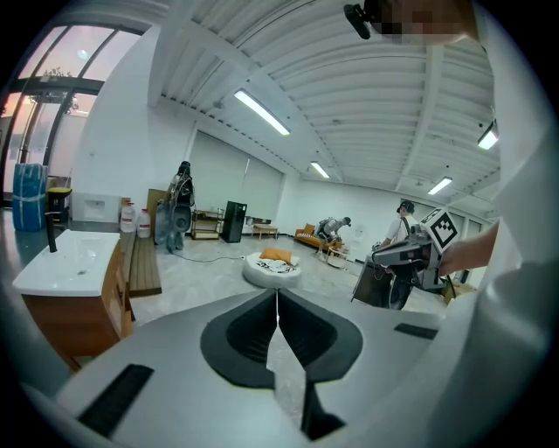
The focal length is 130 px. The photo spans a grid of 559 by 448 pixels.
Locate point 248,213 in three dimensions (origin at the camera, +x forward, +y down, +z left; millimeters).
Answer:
(4213, -390, 931)

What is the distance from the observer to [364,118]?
154.6 cm

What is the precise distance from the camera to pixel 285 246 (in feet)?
13.713

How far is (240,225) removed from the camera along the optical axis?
3.309 m

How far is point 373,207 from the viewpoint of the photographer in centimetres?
399.7

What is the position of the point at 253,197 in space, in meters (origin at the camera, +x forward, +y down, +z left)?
(4.217, -0.907, 0.765)

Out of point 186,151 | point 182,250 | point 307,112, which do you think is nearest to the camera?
point 307,112

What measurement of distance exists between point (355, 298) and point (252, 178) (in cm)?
398.3

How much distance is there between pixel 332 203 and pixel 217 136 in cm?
440.3

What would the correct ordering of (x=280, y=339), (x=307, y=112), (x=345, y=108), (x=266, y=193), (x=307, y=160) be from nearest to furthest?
(x=280, y=339), (x=345, y=108), (x=307, y=112), (x=307, y=160), (x=266, y=193)

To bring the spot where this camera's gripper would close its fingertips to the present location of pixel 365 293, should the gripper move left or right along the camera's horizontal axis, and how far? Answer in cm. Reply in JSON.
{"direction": "right", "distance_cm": 127.1}

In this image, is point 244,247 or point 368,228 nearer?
point 244,247

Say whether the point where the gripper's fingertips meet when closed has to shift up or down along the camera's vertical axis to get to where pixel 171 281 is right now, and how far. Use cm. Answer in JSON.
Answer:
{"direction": "down", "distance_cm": 62.8}

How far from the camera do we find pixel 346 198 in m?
4.572

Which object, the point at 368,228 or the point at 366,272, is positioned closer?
the point at 366,272

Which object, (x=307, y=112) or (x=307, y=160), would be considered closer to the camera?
(x=307, y=112)

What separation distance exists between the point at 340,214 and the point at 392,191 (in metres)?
2.055

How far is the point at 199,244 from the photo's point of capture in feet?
8.395

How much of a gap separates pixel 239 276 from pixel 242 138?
342.8 centimetres

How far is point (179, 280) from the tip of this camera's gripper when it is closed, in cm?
185.3

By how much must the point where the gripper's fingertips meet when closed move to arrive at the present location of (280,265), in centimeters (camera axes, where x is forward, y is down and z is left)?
(185.7, 56.7, -4.8)

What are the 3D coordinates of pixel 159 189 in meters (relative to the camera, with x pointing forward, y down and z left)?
(2.111, -0.726, 2.396)

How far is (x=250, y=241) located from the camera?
3792 millimetres

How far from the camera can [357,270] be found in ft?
10.924

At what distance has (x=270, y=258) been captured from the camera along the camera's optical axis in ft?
7.163

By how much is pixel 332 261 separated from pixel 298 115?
3505 mm

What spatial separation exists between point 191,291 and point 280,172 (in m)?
4.704
